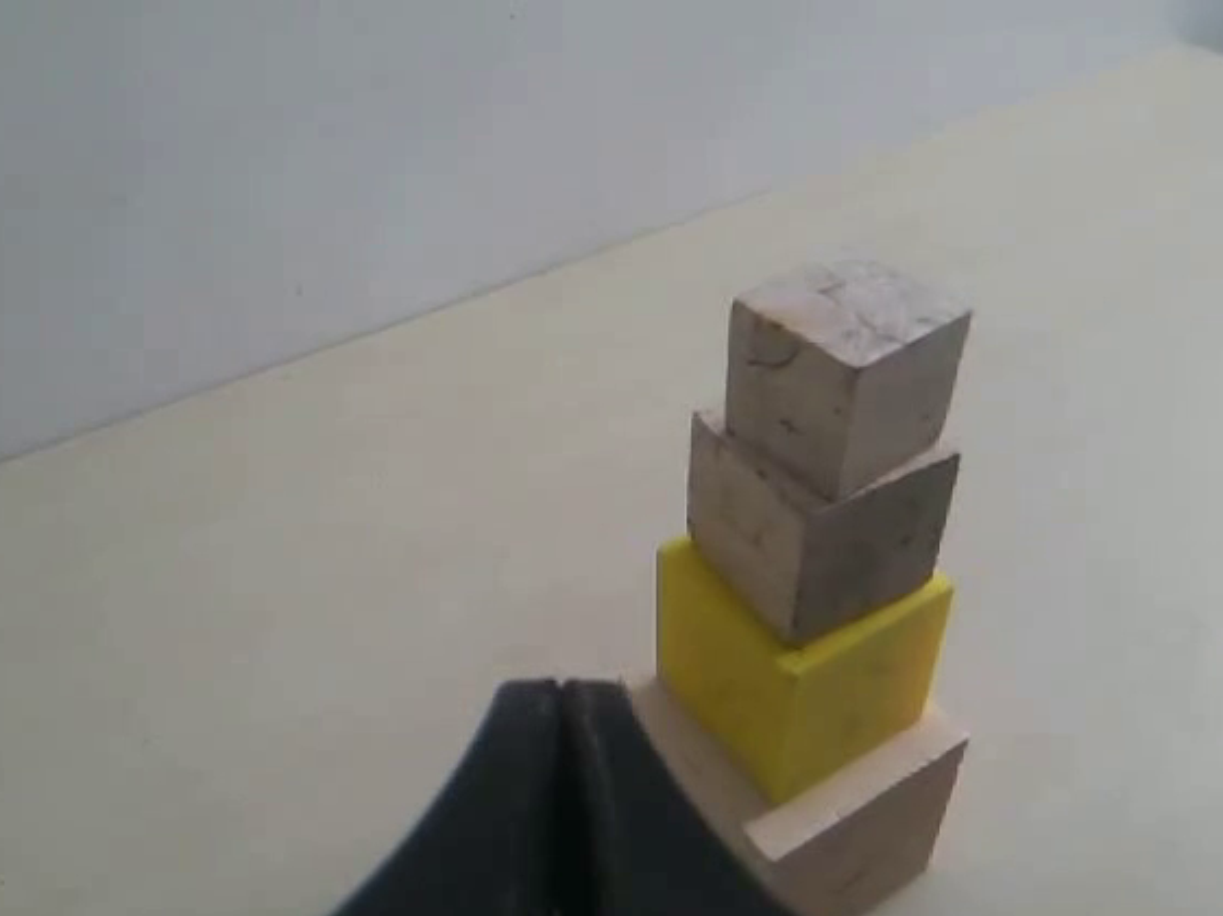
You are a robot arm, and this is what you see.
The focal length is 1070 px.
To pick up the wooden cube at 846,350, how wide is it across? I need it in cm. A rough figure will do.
The wooden cube at 846,350 measures 5cm across.
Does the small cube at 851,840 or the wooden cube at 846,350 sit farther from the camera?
Checking the small cube at 851,840 against the wooden cube at 846,350, the farther from the camera turns out to be the small cube.
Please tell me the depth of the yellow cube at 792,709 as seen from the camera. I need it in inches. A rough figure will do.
The range from the camera to the yellow cube at 792,709 is 12in.
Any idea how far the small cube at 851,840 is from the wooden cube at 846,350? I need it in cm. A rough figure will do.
From the small cube at 851,840 to the wooden cube at 846,350 it is 17cm.
